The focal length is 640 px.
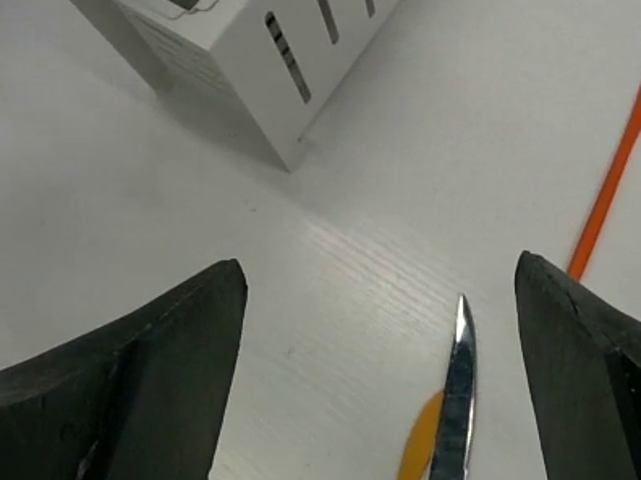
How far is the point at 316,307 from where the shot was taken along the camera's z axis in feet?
1.14

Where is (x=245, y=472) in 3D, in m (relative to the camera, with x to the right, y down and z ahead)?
(-0.036, 0.115, 0.332)

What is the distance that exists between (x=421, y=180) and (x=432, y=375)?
10.6 cm

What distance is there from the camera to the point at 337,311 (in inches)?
13.56

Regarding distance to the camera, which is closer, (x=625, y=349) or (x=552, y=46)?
(x=625, y=349)

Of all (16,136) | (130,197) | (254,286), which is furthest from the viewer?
(16,136)

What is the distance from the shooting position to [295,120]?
1.117 feet

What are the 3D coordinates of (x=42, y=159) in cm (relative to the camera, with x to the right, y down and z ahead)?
(-16.7, -5.0, 40.7)

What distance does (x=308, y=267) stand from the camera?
355 millimetres

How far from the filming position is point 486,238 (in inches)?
13.32

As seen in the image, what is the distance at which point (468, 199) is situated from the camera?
1.136 ft

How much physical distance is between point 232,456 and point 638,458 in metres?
0.29

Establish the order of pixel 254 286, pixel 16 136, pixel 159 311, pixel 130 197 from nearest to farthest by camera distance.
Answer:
pixel 159 311
pixel 254 286
pixel 130 197
pixel 16 136

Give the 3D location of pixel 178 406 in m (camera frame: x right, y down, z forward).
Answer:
(-0.023, 0.028, 0.113)

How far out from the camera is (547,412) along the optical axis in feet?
0.39

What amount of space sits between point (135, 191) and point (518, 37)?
245 mm

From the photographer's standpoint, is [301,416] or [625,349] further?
[301,416]

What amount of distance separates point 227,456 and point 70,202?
0.17 metres

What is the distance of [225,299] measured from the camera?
0.458 ft

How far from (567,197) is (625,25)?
0.387ft

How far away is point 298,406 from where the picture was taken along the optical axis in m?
0.34

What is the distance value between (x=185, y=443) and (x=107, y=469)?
0.03 metres
